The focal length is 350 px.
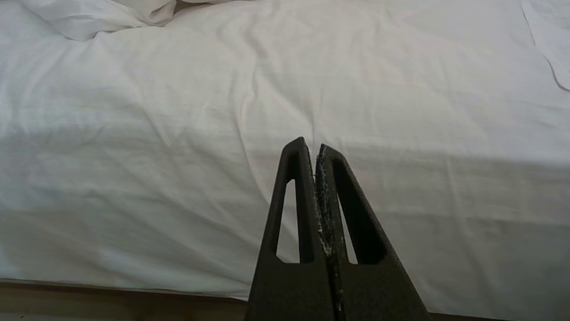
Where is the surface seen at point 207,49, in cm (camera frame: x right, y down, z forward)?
(-7.9, -11.4, 37.1)

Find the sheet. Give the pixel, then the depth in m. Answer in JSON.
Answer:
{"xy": [288, 94], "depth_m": 0.322}

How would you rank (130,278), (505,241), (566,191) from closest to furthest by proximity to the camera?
(566,191), (505,241), (130,278)

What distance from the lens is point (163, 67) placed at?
0.345 m

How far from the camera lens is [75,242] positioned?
15.44 inches

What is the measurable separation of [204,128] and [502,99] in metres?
0.260

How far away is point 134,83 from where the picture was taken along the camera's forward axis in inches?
13.03

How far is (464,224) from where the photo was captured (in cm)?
31.3

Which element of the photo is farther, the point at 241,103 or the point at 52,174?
the point at 52,174

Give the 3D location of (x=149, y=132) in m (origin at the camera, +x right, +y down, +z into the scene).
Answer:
(-0.120, -0.025, 0.317)

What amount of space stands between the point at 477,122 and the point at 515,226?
0.104 m

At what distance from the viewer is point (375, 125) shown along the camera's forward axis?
29.8 cm

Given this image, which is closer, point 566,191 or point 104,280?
point 566,191

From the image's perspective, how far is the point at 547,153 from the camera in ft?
0.928

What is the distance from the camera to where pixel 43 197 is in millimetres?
358

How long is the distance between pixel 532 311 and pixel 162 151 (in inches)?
16.46

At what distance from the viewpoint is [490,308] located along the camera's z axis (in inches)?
14.83

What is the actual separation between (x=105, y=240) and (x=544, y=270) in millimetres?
448
